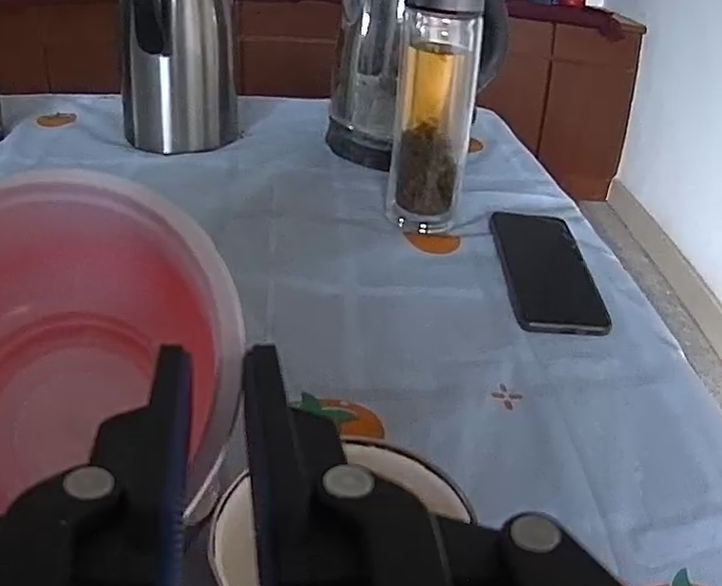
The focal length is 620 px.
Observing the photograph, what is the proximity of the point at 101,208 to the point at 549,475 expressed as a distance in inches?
10.69

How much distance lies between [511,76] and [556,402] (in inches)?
83.73

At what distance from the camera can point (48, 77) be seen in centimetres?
209.5

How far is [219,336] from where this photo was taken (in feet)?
0.42

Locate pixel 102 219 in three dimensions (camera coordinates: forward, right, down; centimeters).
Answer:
(14.9, -6.7, -1.9)

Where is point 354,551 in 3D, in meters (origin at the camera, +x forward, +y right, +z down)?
(0.077, 0.001, 0.035)

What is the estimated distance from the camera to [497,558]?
78 mm

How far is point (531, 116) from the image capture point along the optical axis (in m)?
2.33

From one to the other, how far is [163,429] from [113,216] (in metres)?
0.08

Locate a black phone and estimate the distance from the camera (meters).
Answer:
[548, 271], 0.478 meters

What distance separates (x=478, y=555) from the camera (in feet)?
0.26

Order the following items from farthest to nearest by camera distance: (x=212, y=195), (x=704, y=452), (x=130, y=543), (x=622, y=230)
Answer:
(x=622, y=230) > (x=212, y=195) > (x=704, y=452) > (x=130, y=543)

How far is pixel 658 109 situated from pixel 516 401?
219.7 centimetres

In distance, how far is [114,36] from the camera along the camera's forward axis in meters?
2.04

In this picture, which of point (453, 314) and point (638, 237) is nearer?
point (453, 314)

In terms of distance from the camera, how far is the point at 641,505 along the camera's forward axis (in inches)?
11.83

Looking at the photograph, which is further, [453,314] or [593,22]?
[593,22]

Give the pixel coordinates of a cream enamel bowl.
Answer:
(416, 485)

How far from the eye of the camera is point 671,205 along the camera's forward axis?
2.08 m
